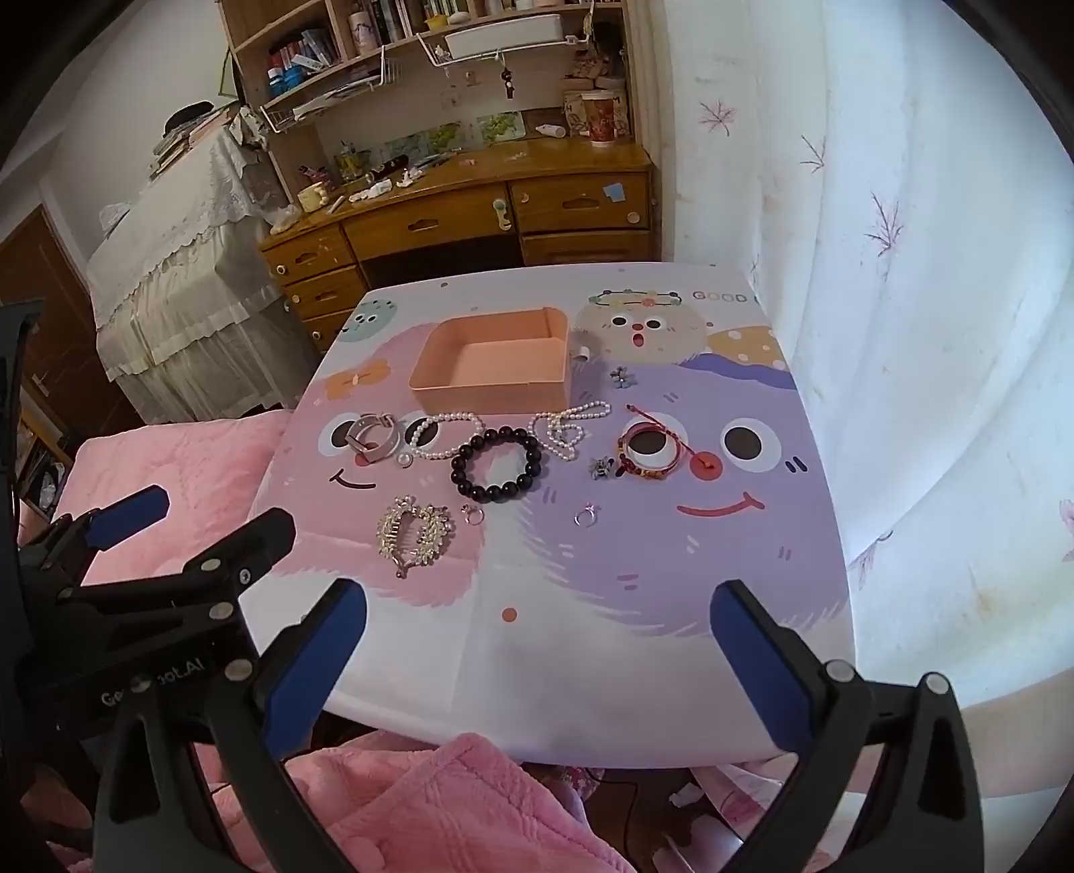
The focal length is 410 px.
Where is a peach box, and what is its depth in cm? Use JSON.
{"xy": [497, 362], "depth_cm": 49.7}
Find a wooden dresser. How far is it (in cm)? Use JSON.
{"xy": [568, 201], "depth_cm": 85.5}
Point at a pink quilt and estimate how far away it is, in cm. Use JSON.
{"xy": [210, 468], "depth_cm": 67.5}
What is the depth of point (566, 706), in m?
0.276
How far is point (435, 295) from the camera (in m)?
0.624
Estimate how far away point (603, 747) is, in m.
0.253
